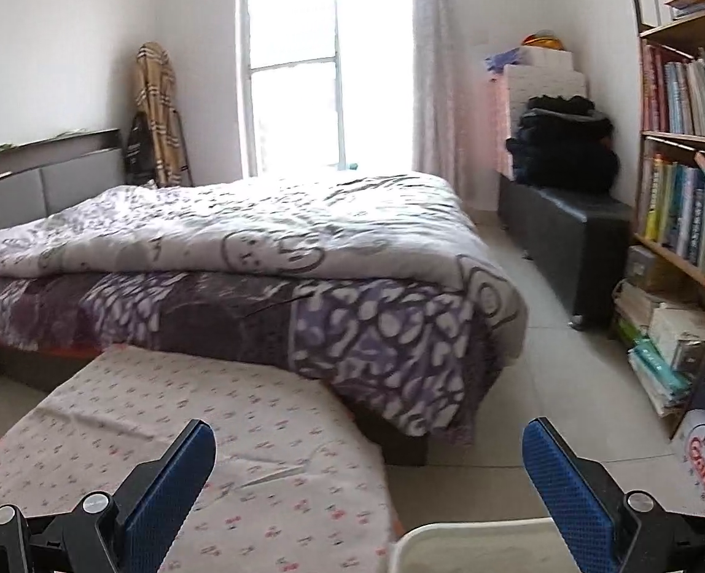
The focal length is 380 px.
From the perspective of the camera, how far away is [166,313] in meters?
0.626

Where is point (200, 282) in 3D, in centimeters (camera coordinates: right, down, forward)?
(-28.5, -1.1, 67.2)

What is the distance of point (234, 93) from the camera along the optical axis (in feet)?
7.931

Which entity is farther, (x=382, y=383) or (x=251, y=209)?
(x=251, y=209)

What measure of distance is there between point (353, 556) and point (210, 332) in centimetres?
43.7

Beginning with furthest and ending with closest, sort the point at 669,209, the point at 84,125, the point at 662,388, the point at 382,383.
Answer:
the point at 84,125, the point at 669,209, the point at 662,388, the point at 382,383

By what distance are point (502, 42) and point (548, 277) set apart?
165.6 cm

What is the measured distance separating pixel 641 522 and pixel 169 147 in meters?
2.976

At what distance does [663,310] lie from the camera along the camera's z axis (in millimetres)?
703

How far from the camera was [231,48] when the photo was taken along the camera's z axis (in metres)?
2.278

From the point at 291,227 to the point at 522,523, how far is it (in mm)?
640

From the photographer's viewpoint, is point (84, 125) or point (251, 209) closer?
point (251, 209)

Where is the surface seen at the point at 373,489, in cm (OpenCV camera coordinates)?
(2.0, 21.5, 36.2)

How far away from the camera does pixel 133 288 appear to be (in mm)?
695

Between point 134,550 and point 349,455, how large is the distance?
380 millimetres

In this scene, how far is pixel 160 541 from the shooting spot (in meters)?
0.066

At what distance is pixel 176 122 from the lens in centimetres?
248.4

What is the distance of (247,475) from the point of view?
0.366m

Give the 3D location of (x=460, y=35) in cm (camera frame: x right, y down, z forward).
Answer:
(65.9, -162.8, 197.7)

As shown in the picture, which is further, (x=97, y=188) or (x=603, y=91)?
(x=97, y=188)

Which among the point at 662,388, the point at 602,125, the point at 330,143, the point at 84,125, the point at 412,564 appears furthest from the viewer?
the point at 330,143

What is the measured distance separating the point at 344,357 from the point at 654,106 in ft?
3.377

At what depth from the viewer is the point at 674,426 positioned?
59.4cm
